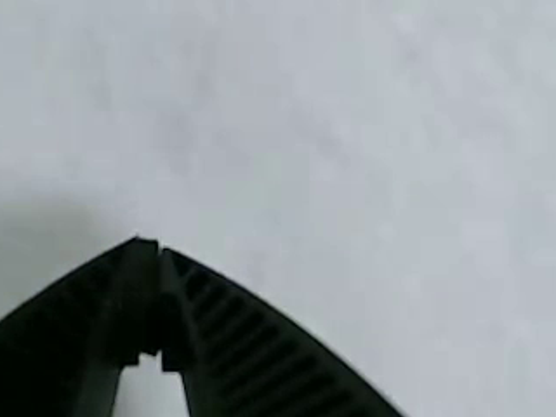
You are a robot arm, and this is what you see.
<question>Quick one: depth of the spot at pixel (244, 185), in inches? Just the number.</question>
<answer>5.4</answer>
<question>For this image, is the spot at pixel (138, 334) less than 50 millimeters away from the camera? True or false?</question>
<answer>False</answer>
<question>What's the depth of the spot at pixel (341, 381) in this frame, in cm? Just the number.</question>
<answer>10.1</answer>
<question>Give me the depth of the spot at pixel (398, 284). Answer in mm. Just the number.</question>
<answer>137</answer>
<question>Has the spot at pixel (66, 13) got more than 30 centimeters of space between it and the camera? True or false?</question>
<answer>False</answer>
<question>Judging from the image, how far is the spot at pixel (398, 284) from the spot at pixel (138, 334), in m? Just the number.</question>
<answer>0.045</answer>
